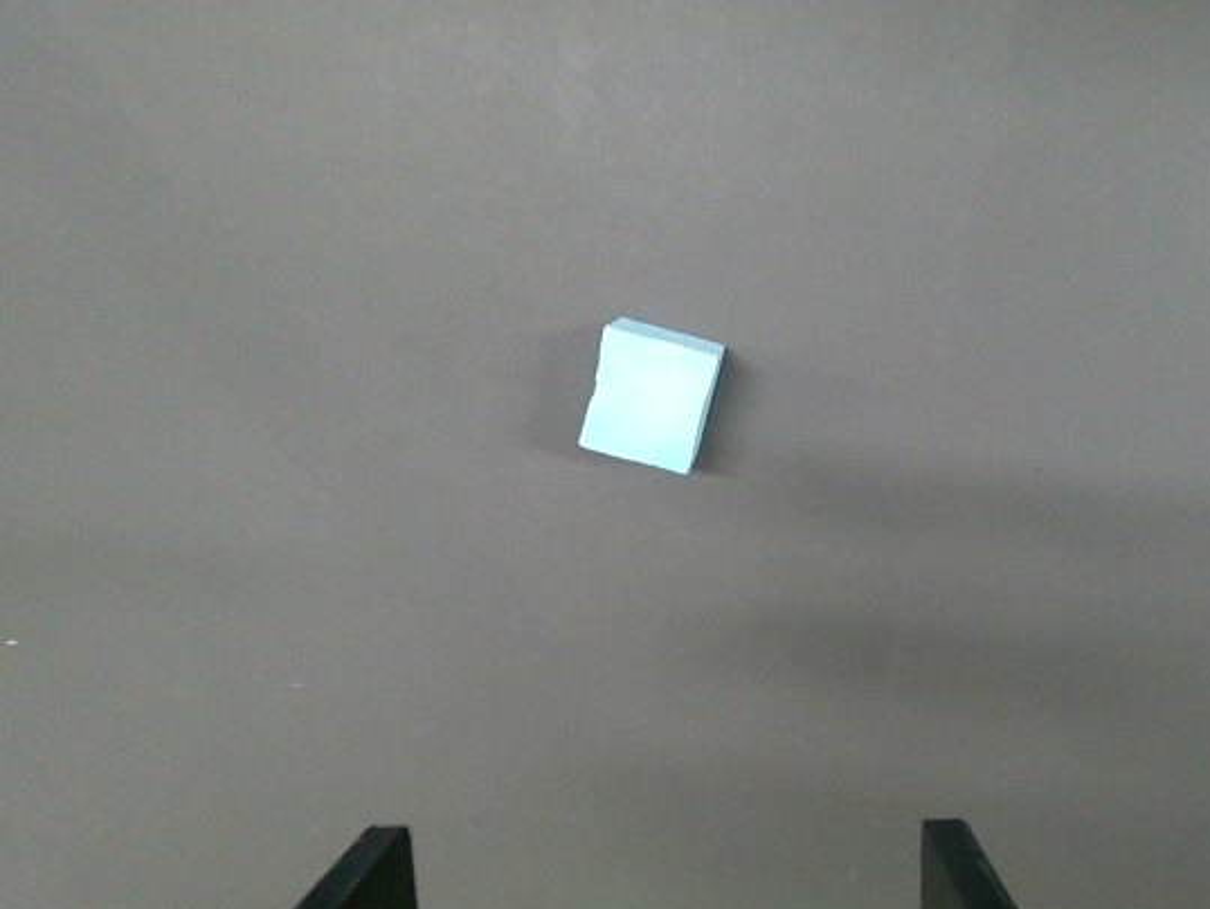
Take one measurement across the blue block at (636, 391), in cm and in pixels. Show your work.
True span ≈ 5.5 cm
Edges: (597, 381), (706, 409)
Span in the image = sqrt((706 - 597)^2 + (409 - 381)^2) = 113 px
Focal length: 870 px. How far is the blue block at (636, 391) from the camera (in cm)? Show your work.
Distance from the camera = focal length * true span / span in the image = 870 * 5.5 / 113 = 42.3 cm
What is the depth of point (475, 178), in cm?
45.6
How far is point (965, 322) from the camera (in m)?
0.468
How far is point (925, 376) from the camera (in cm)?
47.8
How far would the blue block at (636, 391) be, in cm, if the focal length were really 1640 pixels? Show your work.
Distance from the camera = focal length * true span / span in the image = 1640 * 5.5 / 113 = 79.8 cm
